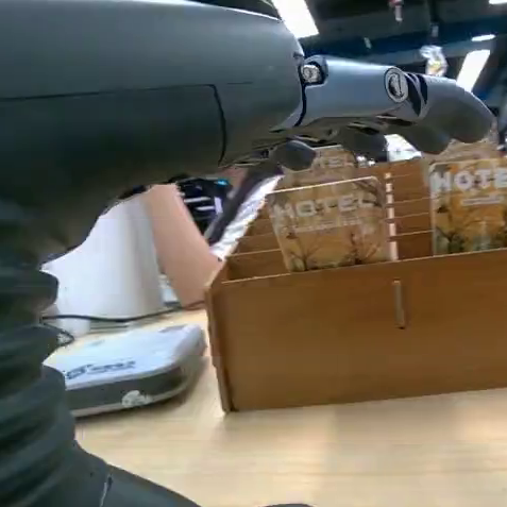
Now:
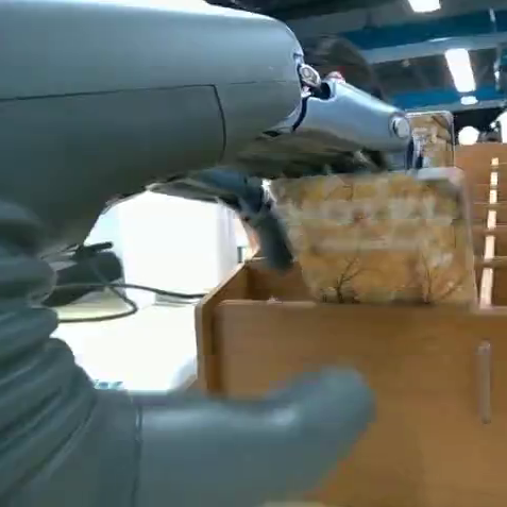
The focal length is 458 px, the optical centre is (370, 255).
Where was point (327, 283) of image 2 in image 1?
[298, 257]
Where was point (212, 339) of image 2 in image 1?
[218, 309]
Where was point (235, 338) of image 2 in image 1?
[235, 305]
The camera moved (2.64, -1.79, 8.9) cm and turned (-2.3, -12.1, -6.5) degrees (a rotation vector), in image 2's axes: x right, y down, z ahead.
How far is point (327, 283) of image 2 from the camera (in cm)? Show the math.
Same point in image 1: (298, 257)
Lens distortion: small
Corrected for the turn = (298, 257) rotated by (2.3, 12.1, 6.5) degrees = (396, 236)
Parallax in x = 396 - 327 = 69 px
Pixels from centre = 396 - 370 = 26 px
Depth = (focal length · move right - pixels from centre · move ahead) / parallax = (458 · 2.64 - 26 · 8.9) / 69 = (1209.12 - 231.4) / 69 = 977.72 / 69 = 14.2 cm
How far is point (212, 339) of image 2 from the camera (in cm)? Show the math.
Same point in image 1: (218, 309)
Lens distortion: small
Corrected for the turn = (218, 309) rotated by (2.3, 12.1, 6.5) degrees = (316, 277)
Parallax in x = 316 - 212 = 104 px
Pixels from centre = 316 - 370 = -54 px
Depth = (focal length · move right - pixels from centre · move ahead) / parallax = (458 · 2.64 - (-54) · 8.9) / 104 = (1209.12 - (-480.6)) / 104 = 1689.72 / 104 = 16.2 cm
